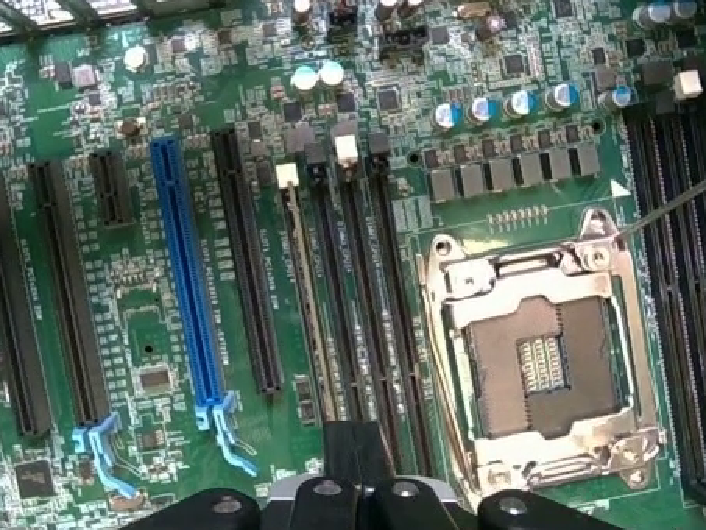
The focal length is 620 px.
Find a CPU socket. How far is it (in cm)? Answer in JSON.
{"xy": [543, 374], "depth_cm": 21.8}
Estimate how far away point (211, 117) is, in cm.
21.3
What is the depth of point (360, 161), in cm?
21.2
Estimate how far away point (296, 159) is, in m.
0.213
